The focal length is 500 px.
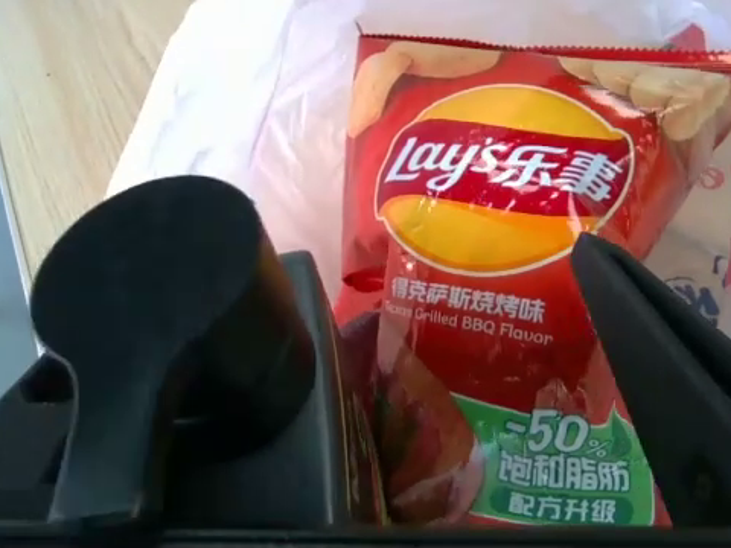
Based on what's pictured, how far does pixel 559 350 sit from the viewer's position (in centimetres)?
13.3

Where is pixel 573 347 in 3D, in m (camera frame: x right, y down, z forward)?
(0.054, 0.019, 0.132)

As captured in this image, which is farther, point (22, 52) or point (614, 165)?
point (22, 52)

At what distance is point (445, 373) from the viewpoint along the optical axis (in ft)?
0.448

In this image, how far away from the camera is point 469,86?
0.551 feet

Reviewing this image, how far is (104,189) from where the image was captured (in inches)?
12.54

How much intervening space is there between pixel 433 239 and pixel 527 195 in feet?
0.099

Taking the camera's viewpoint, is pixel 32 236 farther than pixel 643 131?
Yes

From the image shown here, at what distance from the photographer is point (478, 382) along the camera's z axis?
5.28 inches

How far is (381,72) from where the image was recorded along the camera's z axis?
0.593 feet

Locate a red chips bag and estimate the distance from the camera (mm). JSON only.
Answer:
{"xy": [515, 198], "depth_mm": 146}

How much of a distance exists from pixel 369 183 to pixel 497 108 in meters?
0.047

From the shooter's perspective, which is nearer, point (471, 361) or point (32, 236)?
point (471, 361)

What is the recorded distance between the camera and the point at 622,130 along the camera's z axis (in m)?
0.151

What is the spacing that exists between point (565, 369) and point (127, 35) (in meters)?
0.502

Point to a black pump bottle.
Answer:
(165, 328)

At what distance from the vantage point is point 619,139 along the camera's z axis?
150 millimetres

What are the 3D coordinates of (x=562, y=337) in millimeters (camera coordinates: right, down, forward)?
(52, 17, 133)
